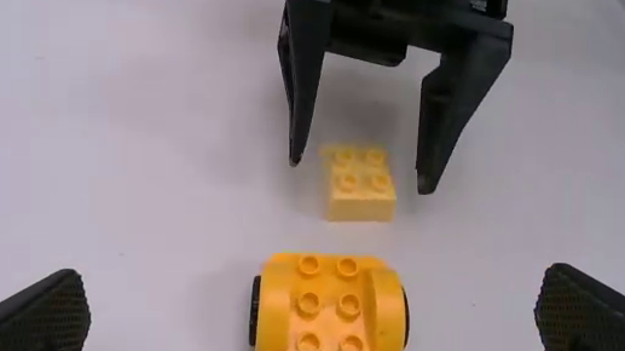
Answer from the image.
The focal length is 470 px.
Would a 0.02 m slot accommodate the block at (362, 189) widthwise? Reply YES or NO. NO
